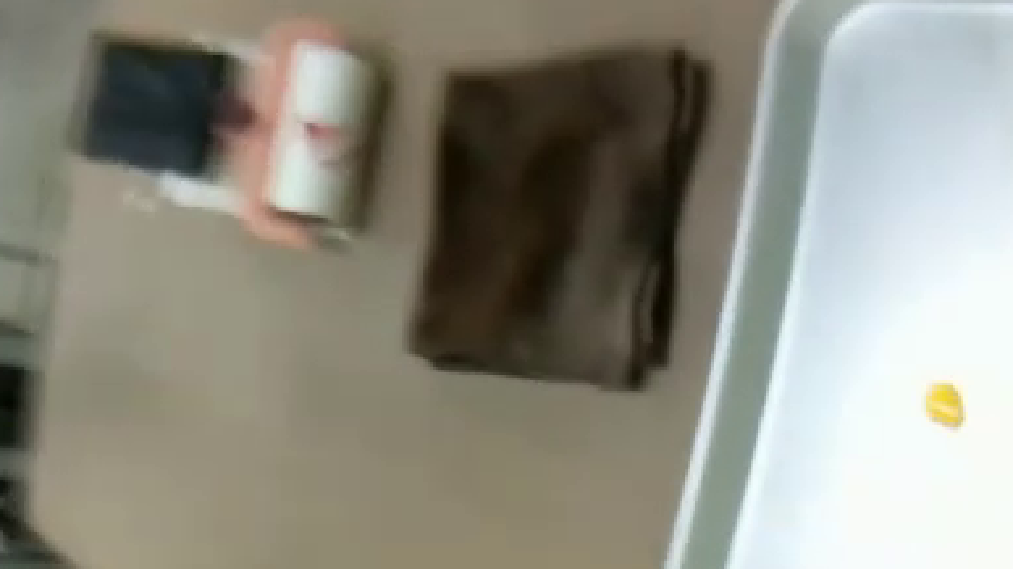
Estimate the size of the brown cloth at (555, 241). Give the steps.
Real size: about 16.3 cm
Edges: (535, 379), (582, 57)
Size in pixels = sqrt((582 - 535)^2 + (379 - 57)^2) = 325 px
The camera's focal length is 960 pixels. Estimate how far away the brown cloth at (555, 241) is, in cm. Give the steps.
Distance from the camera = focal length * real size / size in pixels = 960 * 16.3 / 325 = 48.1 cm
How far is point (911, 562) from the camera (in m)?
0.329
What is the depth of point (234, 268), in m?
0.690
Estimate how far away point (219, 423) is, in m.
0.689
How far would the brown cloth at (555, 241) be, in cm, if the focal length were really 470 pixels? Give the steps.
Distance from the camera = focal length * real size / size in pixels = 470 * 16.3 / 325 = 23.6 cm
